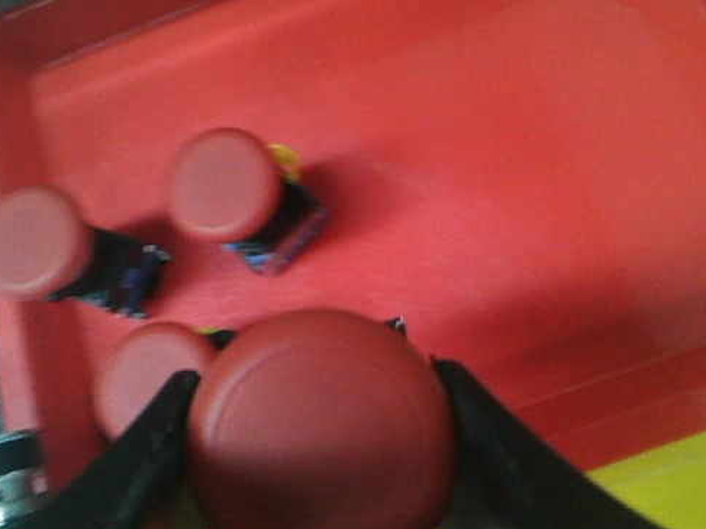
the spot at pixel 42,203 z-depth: 22.9 centimeters
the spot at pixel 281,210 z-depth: 25.5 centimeters
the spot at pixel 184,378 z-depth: 10.3 centimeters
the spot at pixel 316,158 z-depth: 30.2 centimeters
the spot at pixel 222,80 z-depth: 31.5 centimeters
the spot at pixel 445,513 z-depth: 7.6 centimeters
